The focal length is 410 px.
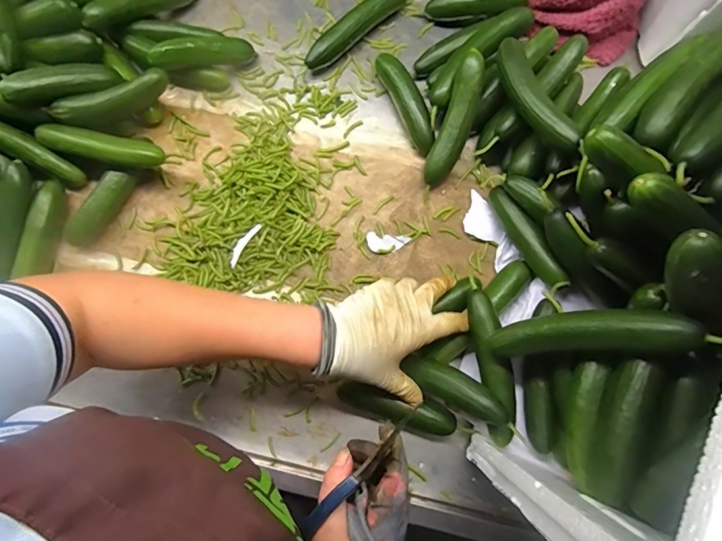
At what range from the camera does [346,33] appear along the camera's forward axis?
0.483 meters

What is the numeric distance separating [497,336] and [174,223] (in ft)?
1.219

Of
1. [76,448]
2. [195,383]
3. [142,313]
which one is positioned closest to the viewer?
[76,448]

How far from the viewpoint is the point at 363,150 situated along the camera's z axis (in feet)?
1.594

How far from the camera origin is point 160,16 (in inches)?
20.31

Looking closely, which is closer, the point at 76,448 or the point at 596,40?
the point at 76,448

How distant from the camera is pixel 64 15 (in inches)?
17.48

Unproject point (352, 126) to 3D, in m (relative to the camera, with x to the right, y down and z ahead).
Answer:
(-0.011, -0.174, 0.494)

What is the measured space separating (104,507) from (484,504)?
14.05 inches

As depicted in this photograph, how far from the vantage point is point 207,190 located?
18.88 inches

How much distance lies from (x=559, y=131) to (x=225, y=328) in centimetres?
34.2

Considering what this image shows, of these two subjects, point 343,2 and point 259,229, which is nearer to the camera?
point 259,229

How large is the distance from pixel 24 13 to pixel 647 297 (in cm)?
66.3

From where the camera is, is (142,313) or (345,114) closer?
(142,313)

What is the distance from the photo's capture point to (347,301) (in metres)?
0.382

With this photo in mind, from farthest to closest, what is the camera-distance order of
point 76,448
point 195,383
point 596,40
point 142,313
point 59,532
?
point 596,40 → point 195,383 → point 142,313 → point 76,448 → point 59,532

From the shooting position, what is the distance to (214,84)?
502 millimetres

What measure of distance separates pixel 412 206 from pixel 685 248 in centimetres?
27.0

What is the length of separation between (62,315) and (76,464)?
125mm

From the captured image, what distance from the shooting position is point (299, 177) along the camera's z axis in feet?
1.548

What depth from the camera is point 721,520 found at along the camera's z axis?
14.5 centimetres

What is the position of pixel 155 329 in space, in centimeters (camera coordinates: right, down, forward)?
(-15.7, 4.5, 31.3)

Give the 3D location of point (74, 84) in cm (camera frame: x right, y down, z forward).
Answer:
(-30.7, -20.0, 44.0)
